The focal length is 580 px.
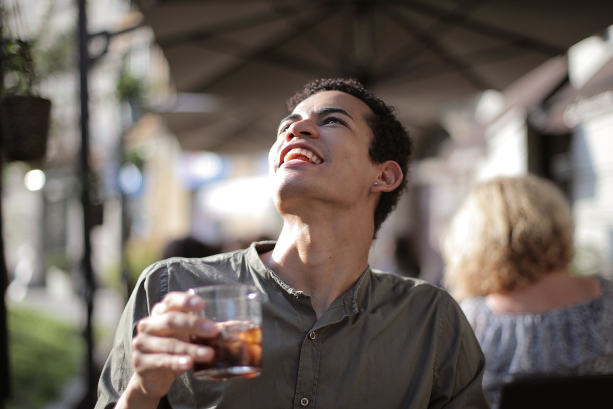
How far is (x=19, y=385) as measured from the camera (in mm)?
4468

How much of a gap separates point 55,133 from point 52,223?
47.4ft

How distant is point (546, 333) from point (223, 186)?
17.1m

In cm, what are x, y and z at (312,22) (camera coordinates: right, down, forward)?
(5, -152, 486)

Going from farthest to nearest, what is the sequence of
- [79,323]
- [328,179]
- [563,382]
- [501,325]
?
[79,323], [501,325], [328,179], [563,382]

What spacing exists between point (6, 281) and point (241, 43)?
311 cm

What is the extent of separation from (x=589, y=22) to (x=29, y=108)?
3497 millimetres

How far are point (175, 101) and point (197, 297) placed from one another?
5.77 metres

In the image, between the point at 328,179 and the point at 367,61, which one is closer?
the point at 328,179

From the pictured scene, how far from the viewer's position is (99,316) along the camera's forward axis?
392 inches

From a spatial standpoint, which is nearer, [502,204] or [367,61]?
[502,204]

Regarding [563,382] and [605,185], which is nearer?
[563,382]

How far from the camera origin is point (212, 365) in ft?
3.86

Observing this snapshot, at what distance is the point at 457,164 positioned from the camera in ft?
20.5

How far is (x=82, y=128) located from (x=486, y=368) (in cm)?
309

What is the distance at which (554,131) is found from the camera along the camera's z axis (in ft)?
18.3

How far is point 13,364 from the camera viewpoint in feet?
15.6

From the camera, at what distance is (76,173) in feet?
15.0

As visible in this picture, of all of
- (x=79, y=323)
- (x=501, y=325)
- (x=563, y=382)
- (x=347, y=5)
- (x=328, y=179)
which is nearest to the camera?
(x=563, y=382)

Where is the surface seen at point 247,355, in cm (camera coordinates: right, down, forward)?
(-12, 31, 120)

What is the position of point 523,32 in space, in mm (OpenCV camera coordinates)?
(1611, -1274, 4317)

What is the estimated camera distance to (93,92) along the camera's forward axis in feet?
24.3

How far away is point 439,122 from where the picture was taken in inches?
388
